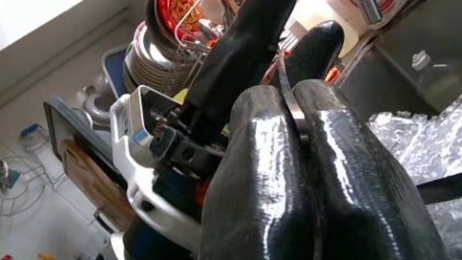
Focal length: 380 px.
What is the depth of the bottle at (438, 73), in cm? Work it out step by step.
True span: about 7.9 cm
Edges: (420, 88), (456, 60)
Apparent span = sqrt((456 - 420)^2 + (88 - 60)^2) = 46 px
Depth = focal length * true span / apparent span = 380 * 7.9 / 46 = 65.3 cm
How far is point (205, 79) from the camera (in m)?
0.17
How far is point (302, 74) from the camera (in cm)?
17.7
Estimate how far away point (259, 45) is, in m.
0.17
